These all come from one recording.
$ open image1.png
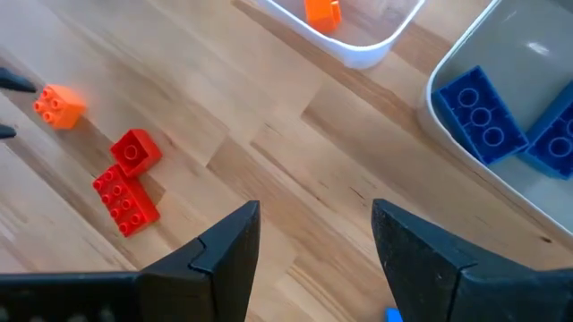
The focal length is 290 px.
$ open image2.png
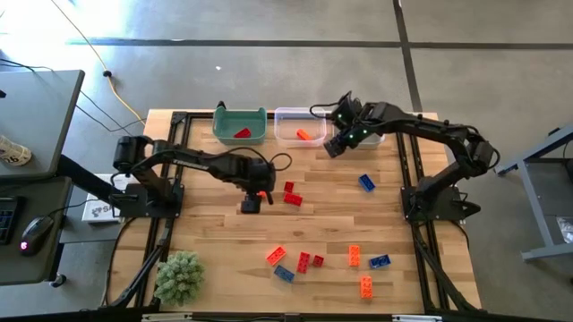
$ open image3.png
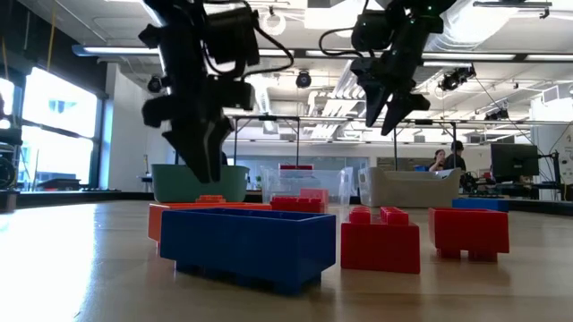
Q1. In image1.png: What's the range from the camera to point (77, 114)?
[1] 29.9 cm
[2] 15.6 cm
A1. 1

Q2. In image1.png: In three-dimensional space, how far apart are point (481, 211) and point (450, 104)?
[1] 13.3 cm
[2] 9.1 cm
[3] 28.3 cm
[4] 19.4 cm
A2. 2

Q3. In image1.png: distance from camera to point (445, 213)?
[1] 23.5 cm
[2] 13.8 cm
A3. 1

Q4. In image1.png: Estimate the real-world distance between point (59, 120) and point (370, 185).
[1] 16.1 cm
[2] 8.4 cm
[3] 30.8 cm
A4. 3

